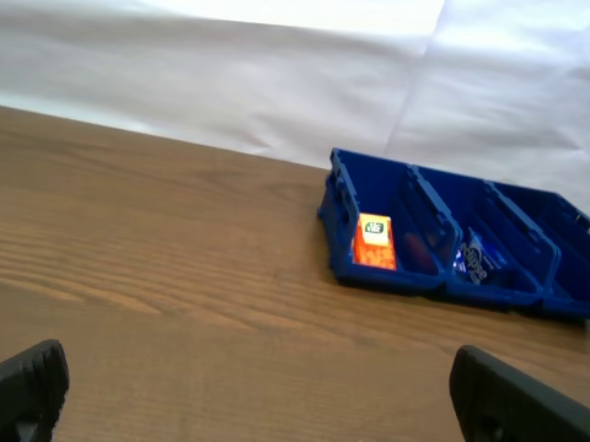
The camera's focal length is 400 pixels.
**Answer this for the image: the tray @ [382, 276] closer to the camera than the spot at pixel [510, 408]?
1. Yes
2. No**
2

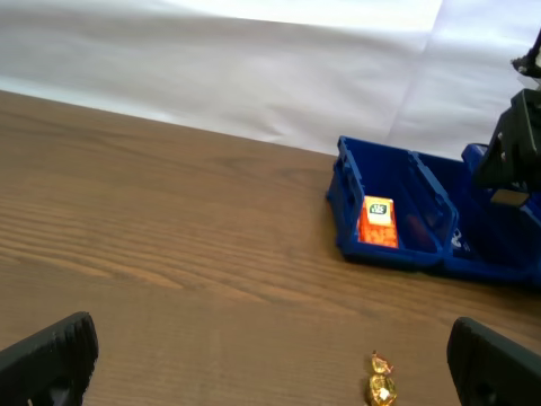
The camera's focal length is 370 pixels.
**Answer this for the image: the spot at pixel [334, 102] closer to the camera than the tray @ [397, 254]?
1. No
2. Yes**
1

